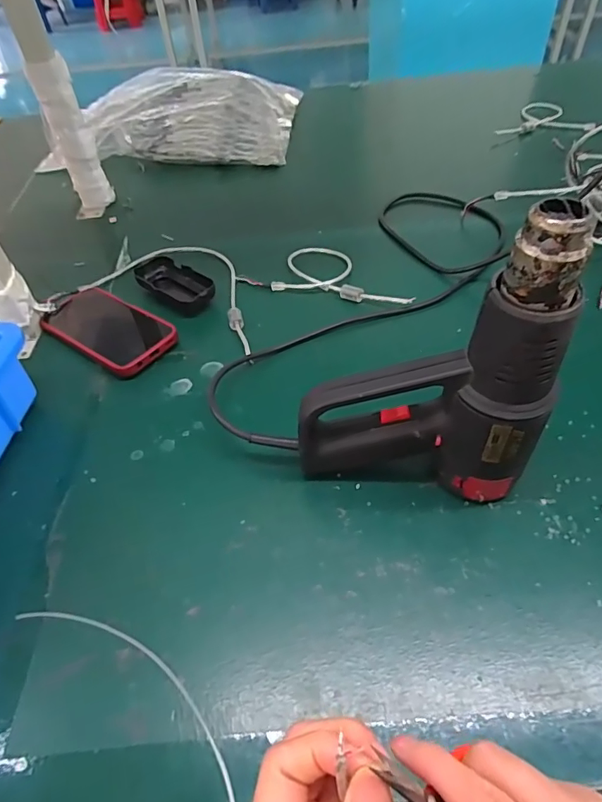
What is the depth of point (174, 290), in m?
0.587
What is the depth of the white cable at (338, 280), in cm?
60.5
